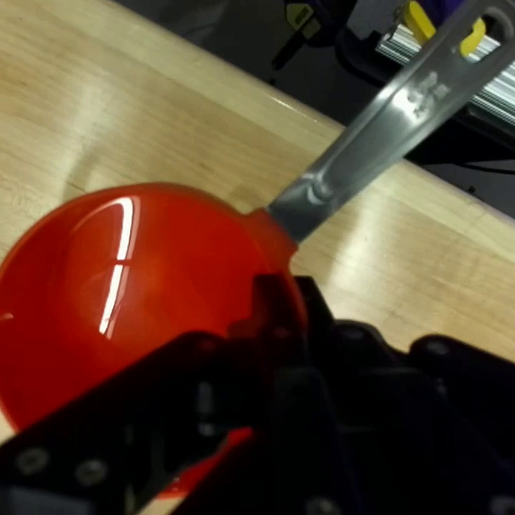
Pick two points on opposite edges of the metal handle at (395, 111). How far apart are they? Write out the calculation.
True span ≈ 1.8 cm
Opposite edges: (377, 94), (424, 138)
Span in the image = √((424 − 377)² + (138 − 94)²) = 64 px
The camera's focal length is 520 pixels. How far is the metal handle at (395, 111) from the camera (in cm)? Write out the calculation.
Depth = focal length × true span ÷ span in the image = 520 × 1.8 ÷ 64 = 14.6 cm
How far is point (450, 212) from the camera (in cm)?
27.1
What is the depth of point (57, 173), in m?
0.26
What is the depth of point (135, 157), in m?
0.26
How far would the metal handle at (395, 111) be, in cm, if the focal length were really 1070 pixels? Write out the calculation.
Depth = focal length × true span ÷ span in the image = 1070 × 1.8 ÷ 64 = 30.1 cm
